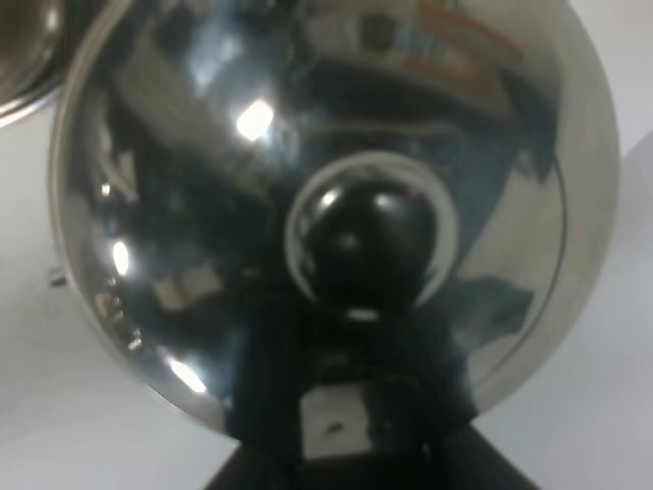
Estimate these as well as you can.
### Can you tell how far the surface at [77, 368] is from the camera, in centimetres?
23.7 cm.

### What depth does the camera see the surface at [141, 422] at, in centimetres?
27.9 cm.

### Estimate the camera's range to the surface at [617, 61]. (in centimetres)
26.1 cm.

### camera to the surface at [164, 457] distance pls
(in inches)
12.1 in.

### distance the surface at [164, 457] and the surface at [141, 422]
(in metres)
0.039 m.

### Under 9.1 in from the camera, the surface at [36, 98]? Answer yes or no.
Yes.

